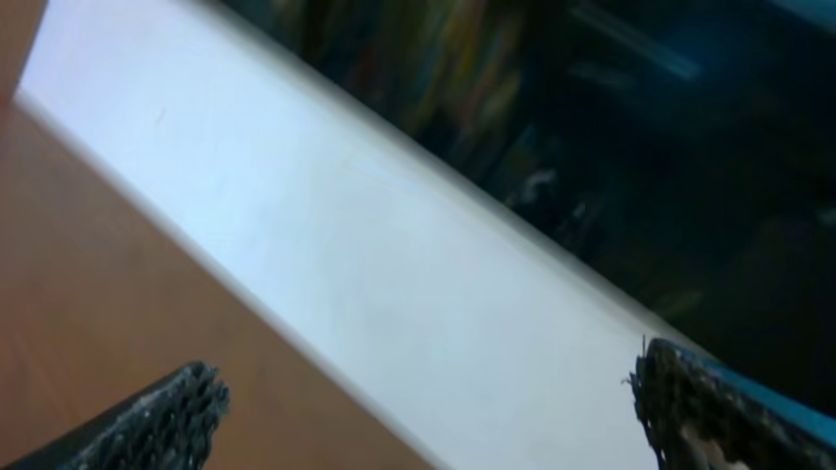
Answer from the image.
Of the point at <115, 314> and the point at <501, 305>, the point at <115, 314> is lower.
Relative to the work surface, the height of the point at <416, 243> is 25.7 cm.
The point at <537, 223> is 38.6 cm above the work surface.
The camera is 44.4 cm above the work surface.
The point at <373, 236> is 22.3 cm above the work surface.
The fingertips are 39.1 cm off the work surface.
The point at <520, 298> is 28.6 cm above the work surface.
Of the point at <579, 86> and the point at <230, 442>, the point at <579, 86> is higher.
